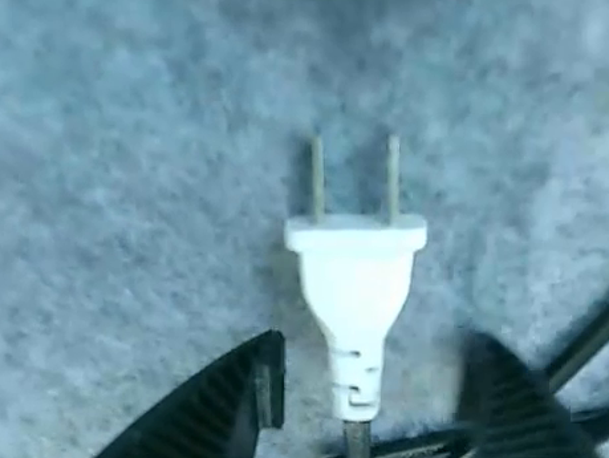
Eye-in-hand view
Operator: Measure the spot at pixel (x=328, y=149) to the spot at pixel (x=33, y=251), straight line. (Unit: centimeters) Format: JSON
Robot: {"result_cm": 5.9}
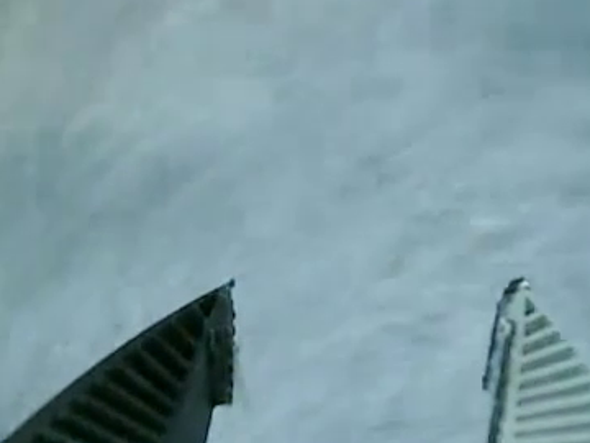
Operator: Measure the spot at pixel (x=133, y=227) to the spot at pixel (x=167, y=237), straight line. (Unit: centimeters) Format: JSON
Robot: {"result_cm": 1.0}
